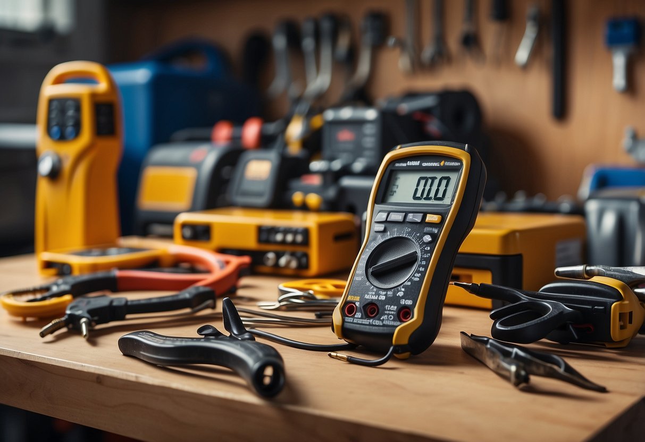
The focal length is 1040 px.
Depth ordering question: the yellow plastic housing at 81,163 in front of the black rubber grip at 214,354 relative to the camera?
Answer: no
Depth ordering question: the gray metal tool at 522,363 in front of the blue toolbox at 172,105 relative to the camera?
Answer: yes
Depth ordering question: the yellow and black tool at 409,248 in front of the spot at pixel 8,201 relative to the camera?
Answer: yes
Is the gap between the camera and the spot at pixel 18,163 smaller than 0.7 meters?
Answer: no
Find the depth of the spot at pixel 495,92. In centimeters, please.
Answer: 156.0 centimeters
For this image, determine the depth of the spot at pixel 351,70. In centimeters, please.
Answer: 172.9 centimeters
